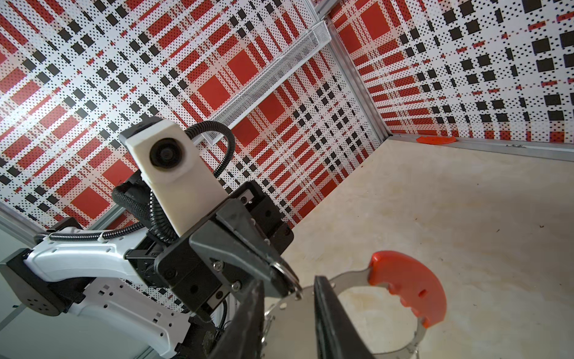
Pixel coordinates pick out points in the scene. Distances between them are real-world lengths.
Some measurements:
How far do you reckon the point at [252, 280] is from the point at [377, 210]?
About 46 cm
How far do you reckon the point at [99, 55] is from the point at [518, 288]?
About 97 cm
How far do you reckon the point at [411, 177] is from the point at [492, 27]?
About 31 cm
How far away from the viewer does the point at [492, 27] sit?
About 36 cm
From where the camera stands, is the point at [252, 280] or the point at [99, 55] closer?
The point at [252, 280]
Is the point at [411, 177] out past 80 cm from the camera?
No
